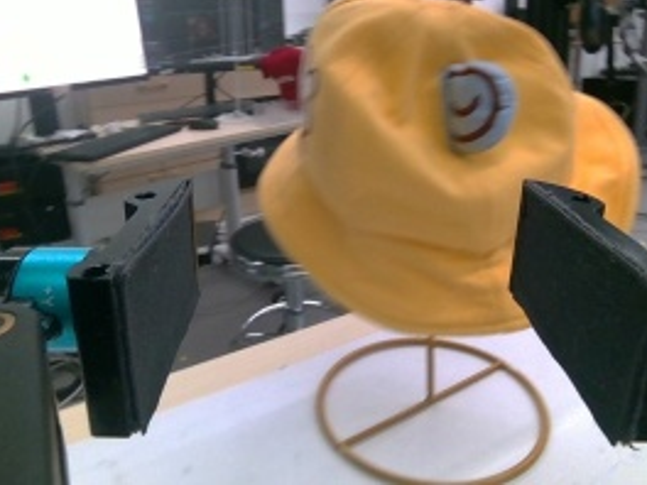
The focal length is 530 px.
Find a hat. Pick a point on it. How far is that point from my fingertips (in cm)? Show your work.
Where the fingertips would meet: pixel (349, 225), depth ≈ 11.4 cm
Hat: pixel (435, 155), depth ≈ 24.3 cm
Forward = object depth − fingertip depth = 24.3 − 11.4 = 12.9 cm
Right of the fingertips ≈ 5.0 cm
Down from the fingertips ≈ -2.4 cm
Total distance = √(forward² + right² + down²) = √(12.9² + 5.0² + (-2.4)²) = 14.0 cm
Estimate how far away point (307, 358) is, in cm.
44.2
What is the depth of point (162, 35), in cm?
178.9
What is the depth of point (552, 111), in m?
0.256
